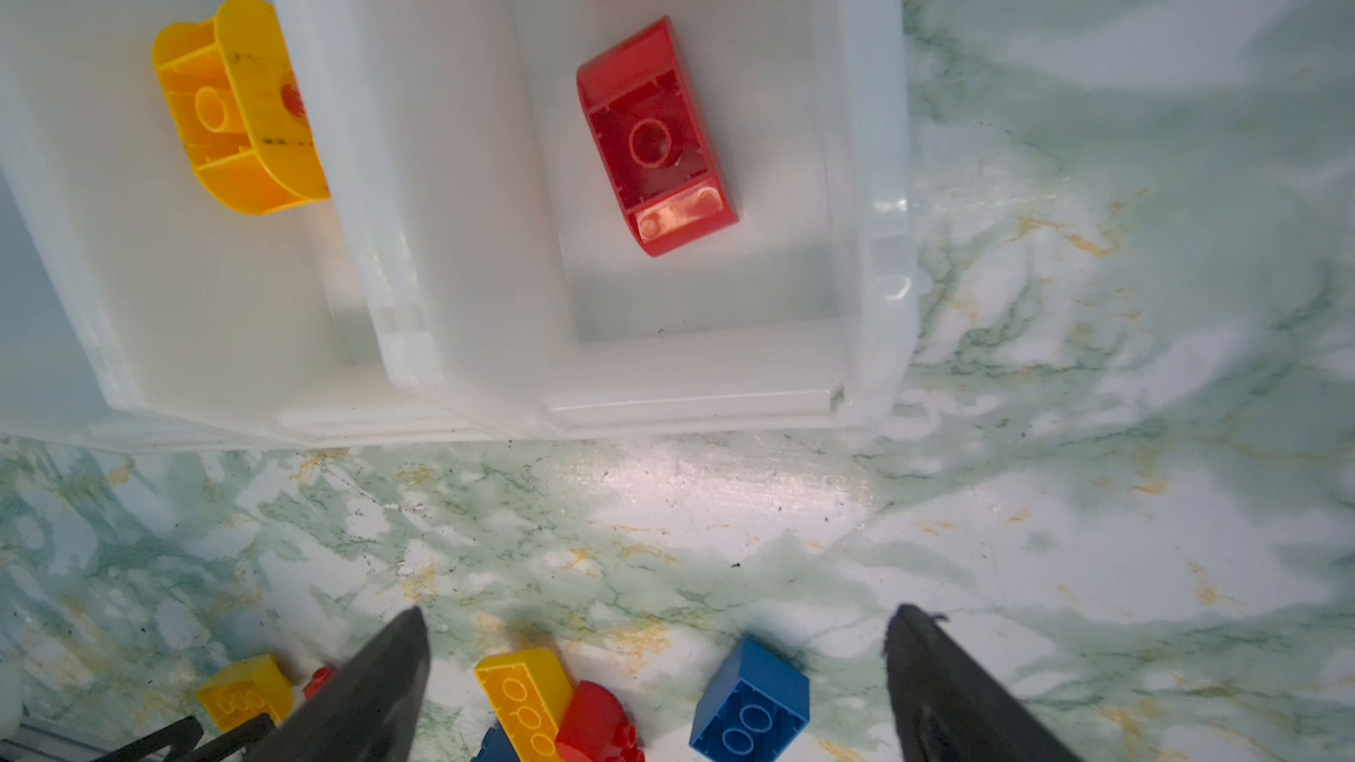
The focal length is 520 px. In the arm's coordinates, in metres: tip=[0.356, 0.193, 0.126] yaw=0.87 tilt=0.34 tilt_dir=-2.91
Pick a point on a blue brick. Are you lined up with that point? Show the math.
Blue brick: at (750, 722)
Spot straight below the gripper: (727, 401)
Offset right in the picture: about 0.015 m
Offset up in the picture: about -0.127 m
Picture right, in the arm's axes = (cos(yaw), sin(yaw)) = (cos(0.87), sin(0.87)) = (0.645, 0.764)
Picture up, in the arm's axes = (-sin(yaw), cos(yaw)) = (-0.764, 0.645)
Move = offset right * picture right + offset up * picture up = 0.015 * (0.645, 0.764) + (-0.127) * (-0.764, 0.645) = (0.107, -0.070) m
New position = tip + move = (0.356, 0.193) + (0.107, -0.070) = (0.463, 0.123) m
Length of the move = sqrt(0.107^2 + (-0.070)^2) = 0.128 m
Lined up (within 0.02 m)? 0.128 >= 0.02, so no
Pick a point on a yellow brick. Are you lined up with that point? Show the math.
Yellow brick: at (523, 679)
Spot straight below the gripper: (727, 401)
Offset right in the picture: about -0.090 m
Offset up in the picture: about -0.138 m
Picture right, in the arm's axes = (cos(yaw), sin(yaw)) = (cos(0.87), sin(0.87)) = (0.645, 0.764)
Picture up, in the arm's axes = (-sin(yaw), cos(yaw)) = (-0.764, 0.645)
Move = offset right * picture right + offset up * picture up = -0.090 * (0.645, 0.764) + (-0.138) * (-0.764, 0.645) = (0.047, -0.158) m
New position = tip + move = (0.356, 0.193) + (0.047, -0.158) = (0.403, 0.035) m
Length of the move = sqrt(0.047^2 + (-0.158)^2) = 0.165 m
Lined up (within 0.02 m)? 0.165 >= 0.02, so no
